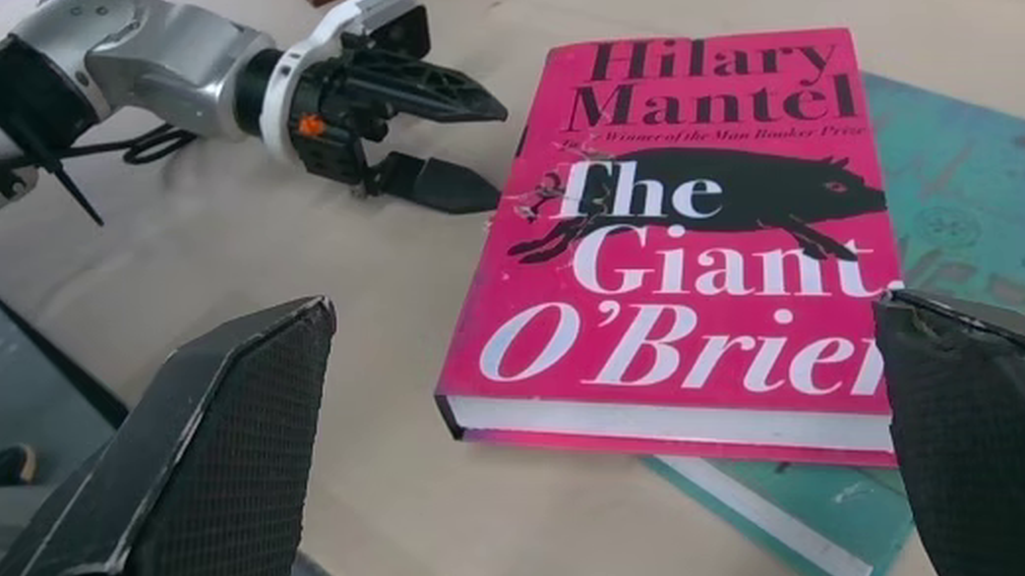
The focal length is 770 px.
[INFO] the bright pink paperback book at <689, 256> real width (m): 0.151
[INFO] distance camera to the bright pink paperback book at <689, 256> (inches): 11.2
